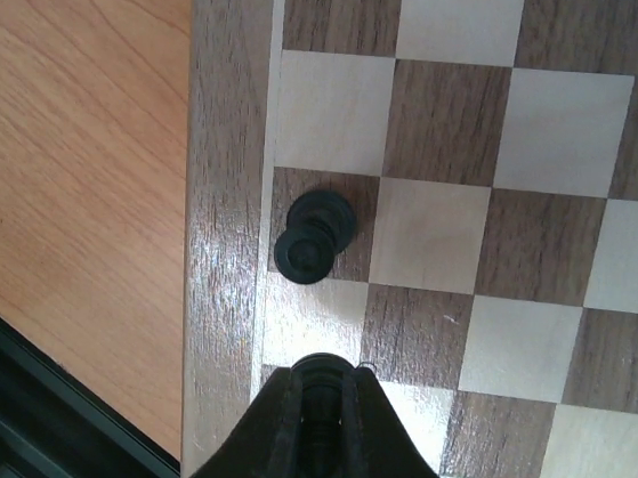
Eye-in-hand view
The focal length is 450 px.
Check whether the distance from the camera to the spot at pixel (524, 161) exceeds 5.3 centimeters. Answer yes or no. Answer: Yes.
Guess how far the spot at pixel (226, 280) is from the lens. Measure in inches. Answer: 5.3
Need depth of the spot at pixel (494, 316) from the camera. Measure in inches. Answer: 5.0
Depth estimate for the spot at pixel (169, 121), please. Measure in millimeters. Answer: 149
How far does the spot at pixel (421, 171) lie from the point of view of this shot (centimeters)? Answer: 12.0
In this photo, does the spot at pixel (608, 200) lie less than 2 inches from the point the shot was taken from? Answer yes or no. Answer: No.
